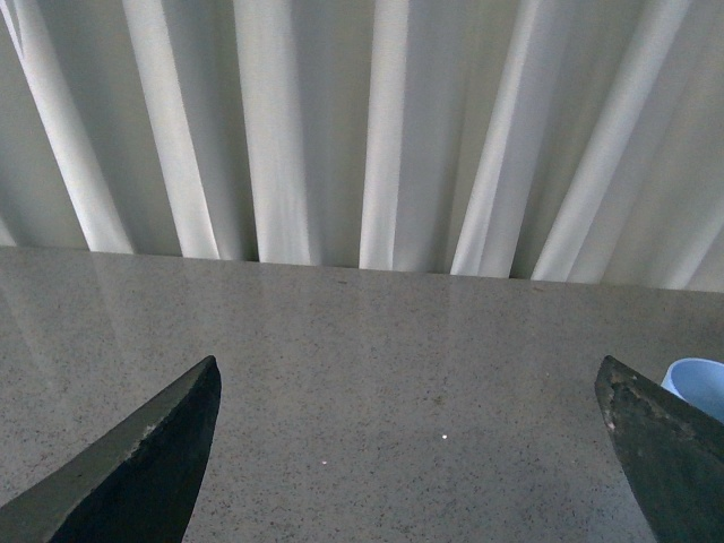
Which way is the blue cup from the gripper, left or right?
Right, I think.
Along the approach direction, how far is the blue cup past the fingertips? Report lengths in mm. A rough figure will do.
About 200mm, forward only.
Vertical misalignment, gripper frame, to the blue cup: how much and which way? Report lengths in mm. A rough figure will do.
The blue cup is 188mm down.
